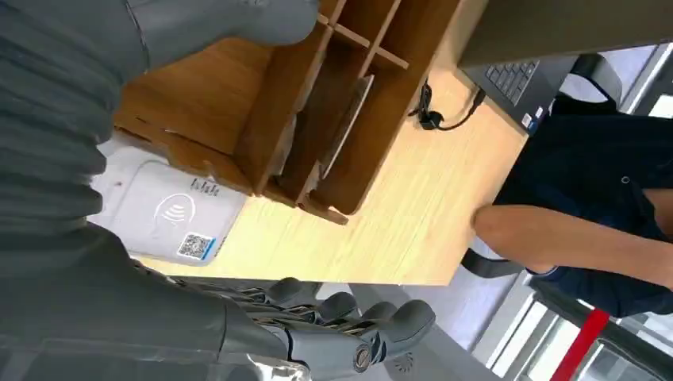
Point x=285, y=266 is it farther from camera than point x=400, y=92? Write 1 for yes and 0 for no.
1
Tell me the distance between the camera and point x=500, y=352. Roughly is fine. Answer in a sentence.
The scene depth at point x=500, y=352 is 117 in.
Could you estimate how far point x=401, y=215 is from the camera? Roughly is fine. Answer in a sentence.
The depth of point x=401, y=215 is 18 in.
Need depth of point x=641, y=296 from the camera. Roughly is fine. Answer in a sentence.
In this image, the depth of point x=641, y=296 is roughly 21 in.
